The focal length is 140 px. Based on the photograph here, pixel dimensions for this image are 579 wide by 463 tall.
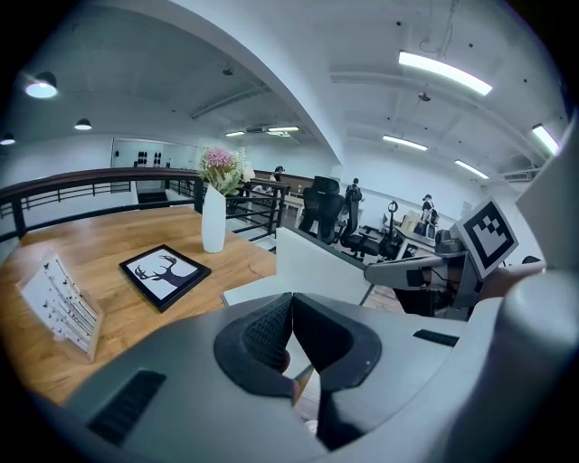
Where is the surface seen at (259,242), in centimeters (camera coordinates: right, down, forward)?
(-46.6, 21.5, 202.3)

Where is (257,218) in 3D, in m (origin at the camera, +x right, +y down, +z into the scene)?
(-0.638, -0.198, 2.613)

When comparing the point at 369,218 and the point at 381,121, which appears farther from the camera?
the point at 369,218

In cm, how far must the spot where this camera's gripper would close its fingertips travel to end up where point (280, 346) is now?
4.7

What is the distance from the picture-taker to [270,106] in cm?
333.5

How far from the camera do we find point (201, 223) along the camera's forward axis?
1.933ft

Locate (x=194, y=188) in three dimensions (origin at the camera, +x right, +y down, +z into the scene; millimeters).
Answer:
(-746, -314, 926)

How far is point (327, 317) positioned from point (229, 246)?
1.508 ft

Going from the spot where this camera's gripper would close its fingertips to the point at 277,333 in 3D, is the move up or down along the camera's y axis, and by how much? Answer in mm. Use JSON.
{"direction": "down", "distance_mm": 19}

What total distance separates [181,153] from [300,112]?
17.710 feet

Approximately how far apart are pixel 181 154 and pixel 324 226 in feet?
20.685

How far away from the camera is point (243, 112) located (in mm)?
3844

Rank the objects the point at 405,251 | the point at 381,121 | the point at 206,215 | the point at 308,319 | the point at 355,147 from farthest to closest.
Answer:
the point at 355,147 → the point at 381,121 → the point at 405,251 → the point at 206,215 → the point at 308,319

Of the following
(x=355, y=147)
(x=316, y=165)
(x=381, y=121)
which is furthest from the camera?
(x=316, y=165)

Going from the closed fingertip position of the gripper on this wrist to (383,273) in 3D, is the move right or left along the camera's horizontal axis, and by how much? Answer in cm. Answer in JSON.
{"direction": "right", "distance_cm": 11.2}

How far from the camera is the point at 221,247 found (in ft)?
1.363

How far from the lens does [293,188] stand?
5319mm

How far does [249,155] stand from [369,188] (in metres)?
5.420

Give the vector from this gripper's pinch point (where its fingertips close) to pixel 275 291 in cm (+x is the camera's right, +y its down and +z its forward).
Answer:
(-4.2, 9.3, 18.9)

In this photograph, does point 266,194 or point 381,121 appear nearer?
point 266,194

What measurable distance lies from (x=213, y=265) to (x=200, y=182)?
2.930ft

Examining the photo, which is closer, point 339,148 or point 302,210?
point 302,210

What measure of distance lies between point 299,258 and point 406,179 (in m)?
5.435

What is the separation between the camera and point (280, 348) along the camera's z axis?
0.271 feet

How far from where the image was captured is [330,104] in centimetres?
226.9

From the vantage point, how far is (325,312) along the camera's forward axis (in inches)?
2.88

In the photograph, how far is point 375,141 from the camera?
12.434 feet
